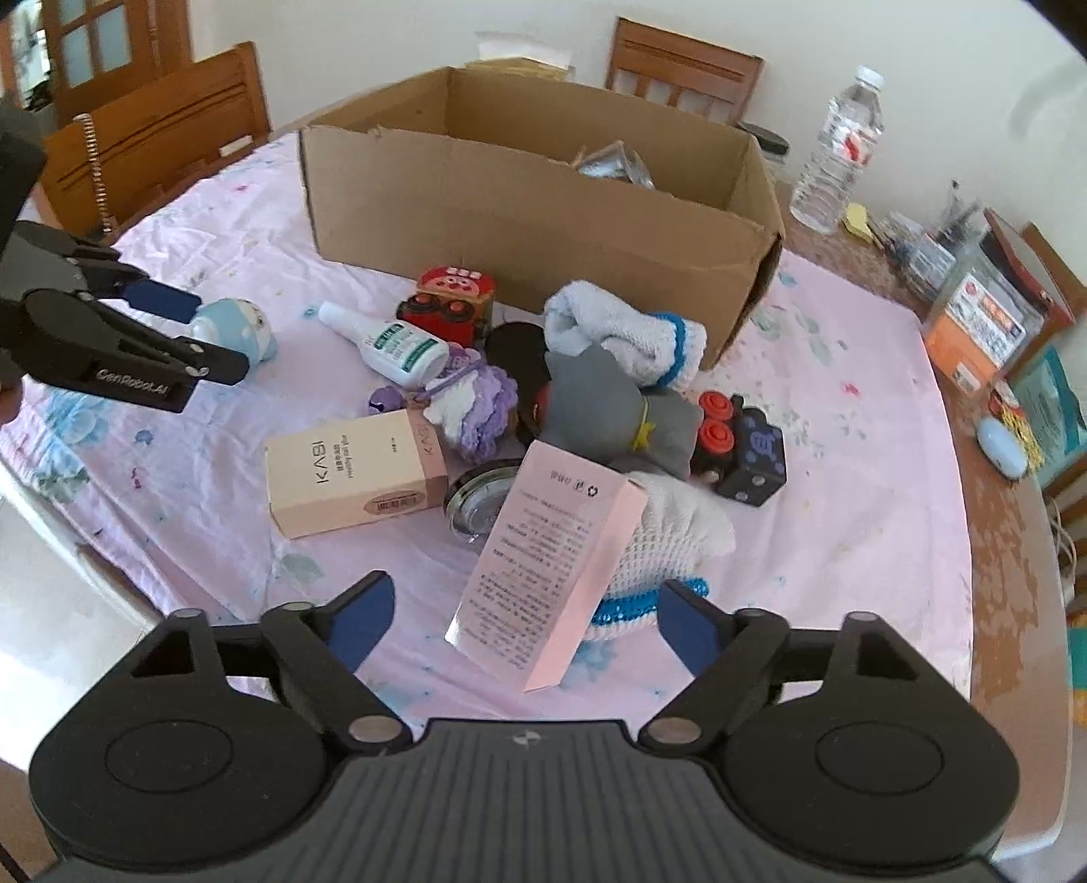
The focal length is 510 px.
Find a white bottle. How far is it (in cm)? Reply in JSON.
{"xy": [405, 354], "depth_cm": 24.9}
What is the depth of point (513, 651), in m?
0.156
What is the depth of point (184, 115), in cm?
44.1
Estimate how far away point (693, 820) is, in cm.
4.1
